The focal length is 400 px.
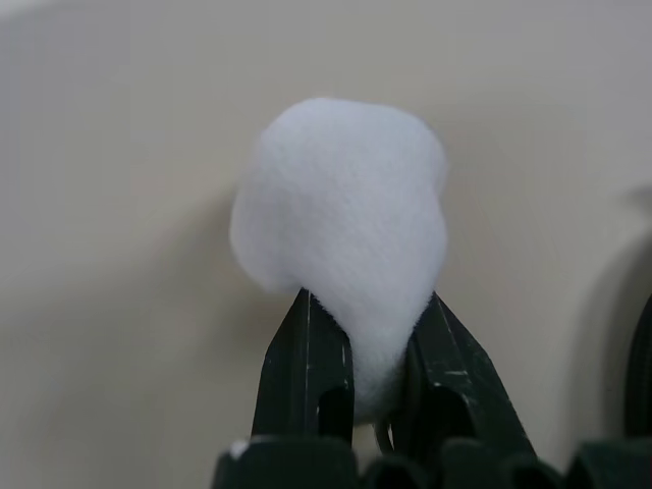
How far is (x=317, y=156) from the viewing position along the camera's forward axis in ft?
0.235

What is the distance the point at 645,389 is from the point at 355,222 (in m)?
0.087

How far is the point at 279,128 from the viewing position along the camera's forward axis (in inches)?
2.99

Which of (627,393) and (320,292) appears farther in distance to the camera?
(627,393)

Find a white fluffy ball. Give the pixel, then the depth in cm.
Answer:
(342, 218), 6.7 cm

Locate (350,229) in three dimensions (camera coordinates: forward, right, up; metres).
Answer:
(0.066, 0.004, 0.003)

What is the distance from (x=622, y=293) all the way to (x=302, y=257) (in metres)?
0.096

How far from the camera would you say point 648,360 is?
9.8 centimetres

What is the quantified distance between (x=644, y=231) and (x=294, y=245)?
4.32 inches

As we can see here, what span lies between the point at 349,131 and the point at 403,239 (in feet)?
0.075

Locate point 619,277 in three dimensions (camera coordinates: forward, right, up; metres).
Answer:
(0.112, 0.083, -0.009)

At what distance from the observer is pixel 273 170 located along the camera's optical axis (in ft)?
0.243

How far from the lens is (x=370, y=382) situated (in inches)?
2.64

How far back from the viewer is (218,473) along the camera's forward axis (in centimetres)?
5.1

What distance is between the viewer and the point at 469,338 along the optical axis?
66 mm

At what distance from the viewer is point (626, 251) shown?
4.55 inches

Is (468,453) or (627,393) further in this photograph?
(627,393)
